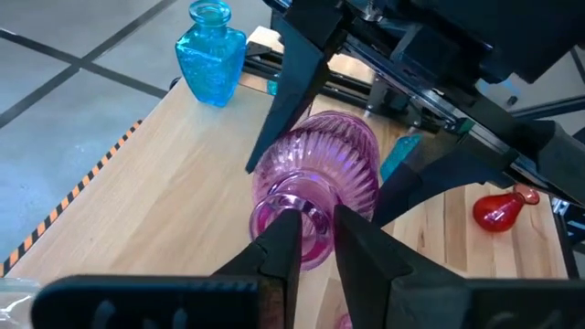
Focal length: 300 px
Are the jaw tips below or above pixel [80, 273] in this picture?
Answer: In the picture, the jaw tips are above pixel [80, 273].
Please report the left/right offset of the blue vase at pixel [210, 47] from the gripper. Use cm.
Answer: Close to 10.9 cm left.
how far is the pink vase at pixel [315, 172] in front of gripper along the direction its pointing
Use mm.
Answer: 17 mm forward.
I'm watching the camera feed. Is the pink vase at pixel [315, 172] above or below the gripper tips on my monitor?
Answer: The pink vase at pixel [315, 172] appears above the gripper tips in the camera image.
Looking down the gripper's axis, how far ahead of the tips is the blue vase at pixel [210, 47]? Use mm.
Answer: The blue vase at pixel [210, 47]: 276 mm.
